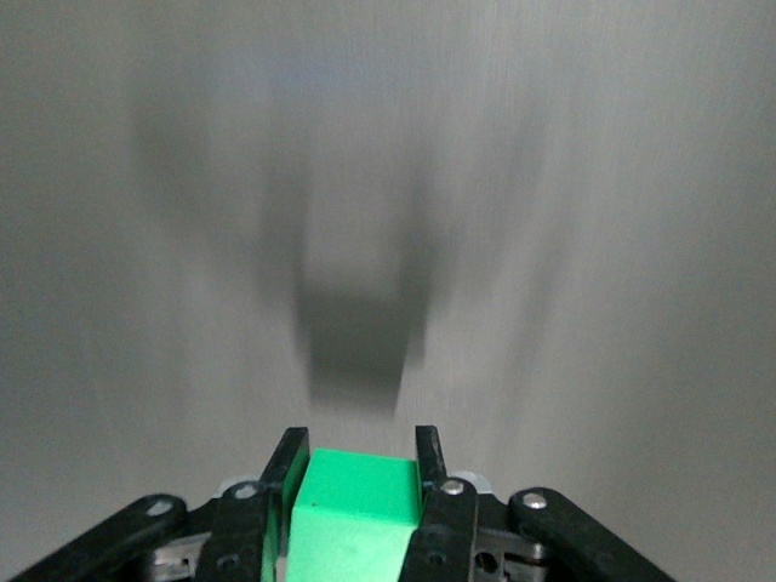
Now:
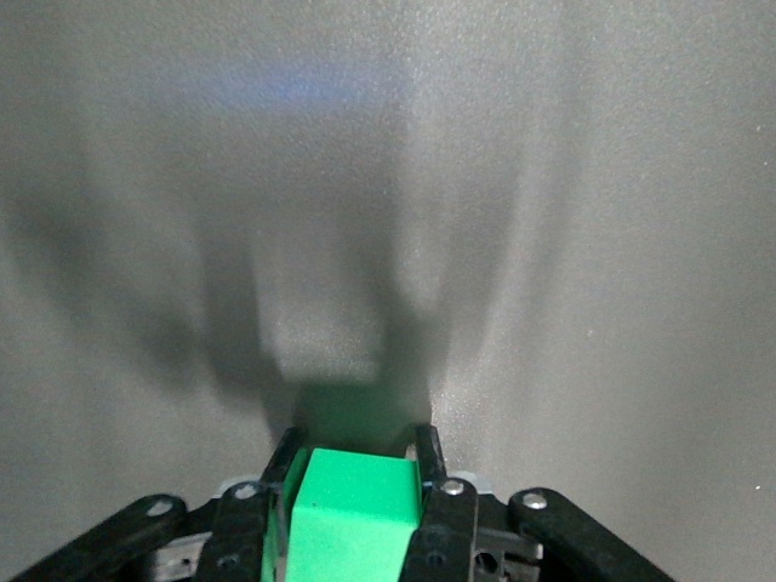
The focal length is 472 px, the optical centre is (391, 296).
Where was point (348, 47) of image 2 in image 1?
[332, 434]
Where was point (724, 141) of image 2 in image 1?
hidden
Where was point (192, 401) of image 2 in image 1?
out of view
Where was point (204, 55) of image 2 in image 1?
[250, 428]
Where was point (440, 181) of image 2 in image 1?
hidden
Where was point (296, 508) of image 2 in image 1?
moved
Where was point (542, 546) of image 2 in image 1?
on the gripper
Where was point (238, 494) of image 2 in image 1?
on the gripper
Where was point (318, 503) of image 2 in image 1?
moved
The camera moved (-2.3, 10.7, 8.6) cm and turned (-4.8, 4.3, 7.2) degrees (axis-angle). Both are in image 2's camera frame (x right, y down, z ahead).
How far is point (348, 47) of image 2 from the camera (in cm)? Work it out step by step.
In image 1: (332, 434)
Lens distortion: small
With the camera's turn undone = (332, 434) rotated by (4.8, -4.3, -7.2) degrees = (313, 402)
Shift in y = 402 - 47 = 355 px
Pixels from centre = 402 - 296 = 106 px
Depth = (focal length * move down - pixels from centre * move ahead) / shift = (472 * 10.7 - 106 * 8.6) / 355 = (5050.4 - 911.6) / 355 = 4138.8 / 355 = 11.7 cm
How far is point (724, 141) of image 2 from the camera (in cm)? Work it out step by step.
In image 1: hidden, so can't triangulate
Estimated depth: about 13.1 cm
